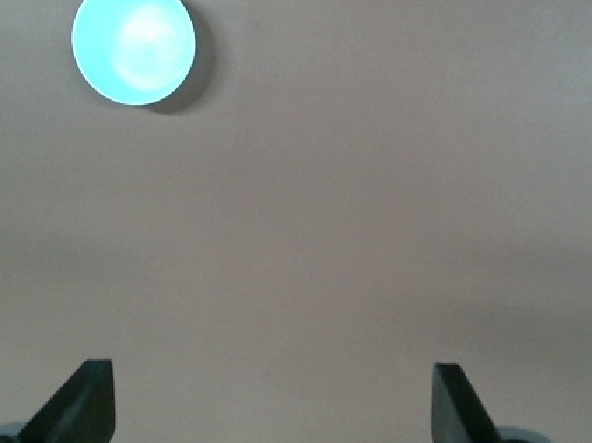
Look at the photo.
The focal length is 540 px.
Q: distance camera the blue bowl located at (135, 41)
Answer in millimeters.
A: 547 mm
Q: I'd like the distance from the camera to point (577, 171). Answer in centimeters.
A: 54.1 cm
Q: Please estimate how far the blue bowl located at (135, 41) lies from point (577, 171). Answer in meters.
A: 0.473 m
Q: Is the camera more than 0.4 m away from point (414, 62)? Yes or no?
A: yes
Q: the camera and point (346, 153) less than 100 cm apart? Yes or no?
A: yes
